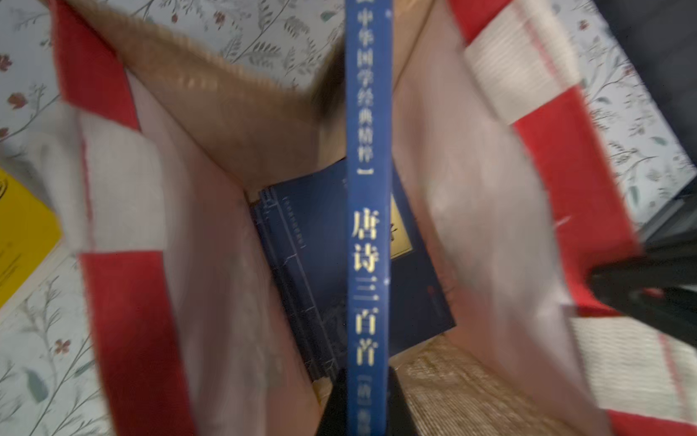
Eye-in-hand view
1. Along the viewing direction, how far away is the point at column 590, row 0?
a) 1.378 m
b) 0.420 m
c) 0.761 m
b)
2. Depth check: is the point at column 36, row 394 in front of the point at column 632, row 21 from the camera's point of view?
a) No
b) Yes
b)
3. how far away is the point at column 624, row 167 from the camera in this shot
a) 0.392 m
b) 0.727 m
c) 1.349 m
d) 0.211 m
a)
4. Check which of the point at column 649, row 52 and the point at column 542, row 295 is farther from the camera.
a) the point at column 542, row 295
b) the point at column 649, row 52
b)
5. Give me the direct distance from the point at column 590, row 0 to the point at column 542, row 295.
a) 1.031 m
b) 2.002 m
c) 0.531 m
c)
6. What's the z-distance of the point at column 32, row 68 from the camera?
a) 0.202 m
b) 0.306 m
b)
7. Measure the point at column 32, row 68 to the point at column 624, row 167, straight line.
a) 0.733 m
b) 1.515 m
a)
